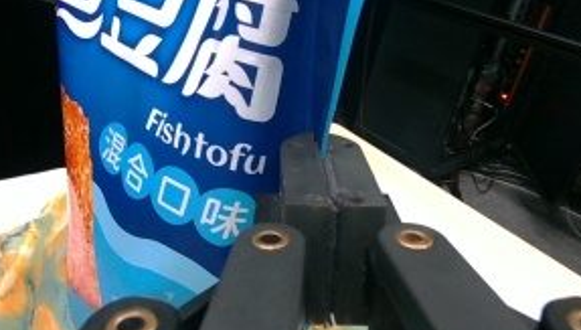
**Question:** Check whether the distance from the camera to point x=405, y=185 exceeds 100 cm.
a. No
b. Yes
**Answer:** a.

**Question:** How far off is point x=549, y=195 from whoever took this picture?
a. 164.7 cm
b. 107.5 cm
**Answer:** a.

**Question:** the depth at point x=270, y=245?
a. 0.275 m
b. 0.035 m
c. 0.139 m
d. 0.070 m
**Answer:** d.

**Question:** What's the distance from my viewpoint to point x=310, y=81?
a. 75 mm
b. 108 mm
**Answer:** b.

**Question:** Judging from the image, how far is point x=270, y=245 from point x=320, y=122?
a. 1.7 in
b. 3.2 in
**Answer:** a.

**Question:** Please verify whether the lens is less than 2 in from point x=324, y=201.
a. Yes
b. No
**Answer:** b.

